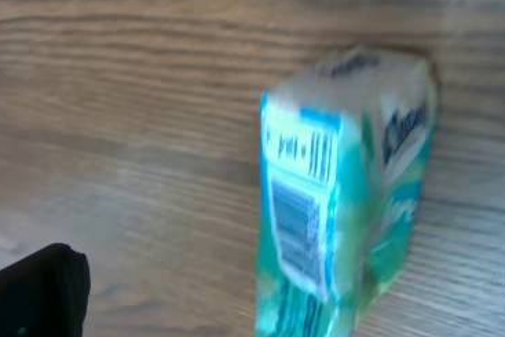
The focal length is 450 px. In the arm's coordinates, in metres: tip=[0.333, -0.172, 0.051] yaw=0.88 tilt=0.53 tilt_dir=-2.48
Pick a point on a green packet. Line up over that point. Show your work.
Green packet: at (350, 114)
Going straight down, the gripper lands at: (310, 248)
Offset right in the picture ≈ 0.007 m
Offset up in the picture ≈ 0.033 m
Picture right, in the arm's axes = (cos(yaw), sin(yaw)) = (cos(0.88), sin(0.88)) = (0.637, 0.771)
Picture up, in the arm's axes = (-sin(yaw), cos(yaw)) = (-0.771, 0.637)
Move = offset right × picture right + offset up × picture up = 0.007 × (0.637, 0.771) + 0.033 × (-0.771, 0.637) = (-0.021, 0.026) m
Target = tip + move = (0.333, -0.172) + (-0.021, 0.026) = (0.312, -0.146) m
Length of the move = √((-0.021)² + 0.026²) = 0.033 m
Lined up before moving (within 0.02 m)? 0.033 ≥ 0.02, so no
